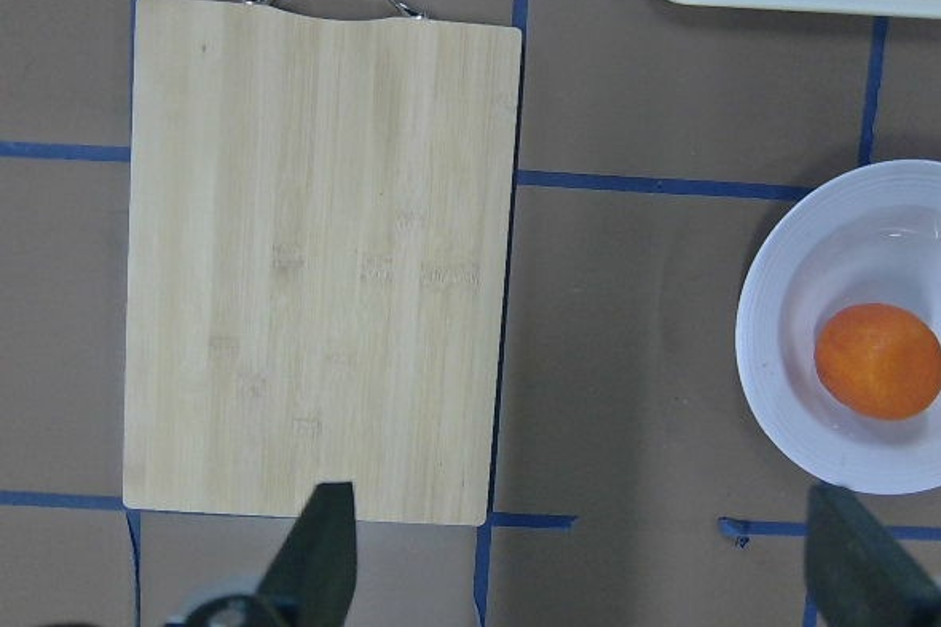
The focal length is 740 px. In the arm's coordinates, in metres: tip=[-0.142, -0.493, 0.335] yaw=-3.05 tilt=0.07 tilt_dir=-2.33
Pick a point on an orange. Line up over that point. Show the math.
Orange: at (881, 362)
Spot straight below the gripper: (510, 297)
Error right in the image ≈ 0.222 m
Error up in the image ≈ -0.036 m
Image right, in the arm's axes = (cos(yaw), sin(yaw)) = (cos(-3.05), sin(-3.05)) = (-0.996, -0.091)
Image up, in the arm's axes = (-sin(yaw), cos(yaw)) = (0.091, -0.996)
Move = error right × image right + error up × image up = 0.222 × (-0.996, -0.091) + (-0.036) × (0.091, -0.996) = (-0.224, 0.016) m
New position = tip + move = (-0.142, -0.493) + (-0.224, 0.016) = (-0.366, -0.477) m
Length of the move = √((-0.224)² + 0.016²) = 0.225 m
Lined up before moving (within 0.02 m)? 0.225 ≥ 0.02, so no
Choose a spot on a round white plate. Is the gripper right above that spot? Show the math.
Round white plate: at (916, 235)
Spot straight below the gripper: (510, 297)
Error right in the image ≈ 0.272 m
Error up in the image ≈ 0.037 m
Image right, in the arm's axes = (cos(yaw), sin(yaw)) = (cos(-3.05), sin(-3.05)) = (-0.996, -0.091)
Image up, in the arm's axes = (-sin(yaw), cos(yaw)) = (0.091, -0.996)
Move = error right × image right + error up × image up = 0.272 × (-0.996, -0.091) + 0.037 × (0.091, -0.996) = (-0.268, -0.062) m
New position = tip + move = (-0.142, -0.493) + (-0.268, -0.062) = (-0.410, -0.555) m
Length of the move = √((-0.268)² + (-0.062)²) = 0.275 m
Lined up (within 0.02 m)? 0.275 ≥ 0.02, so no
